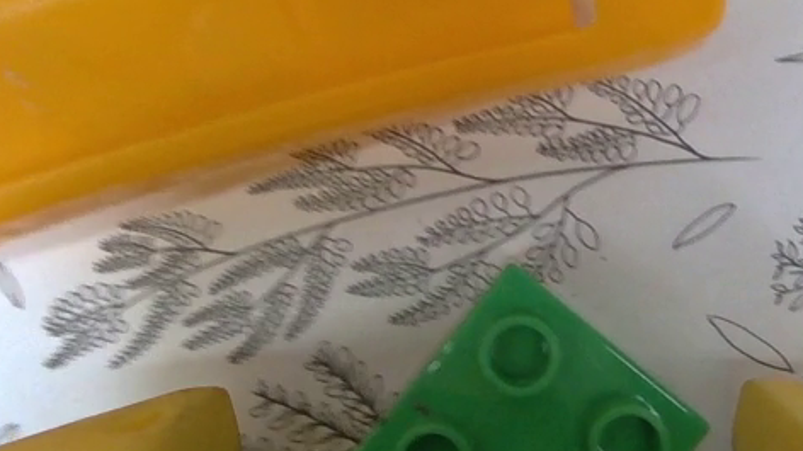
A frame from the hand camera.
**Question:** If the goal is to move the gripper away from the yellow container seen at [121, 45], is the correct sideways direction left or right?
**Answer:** right

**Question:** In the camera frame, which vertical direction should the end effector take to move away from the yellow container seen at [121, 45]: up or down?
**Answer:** down

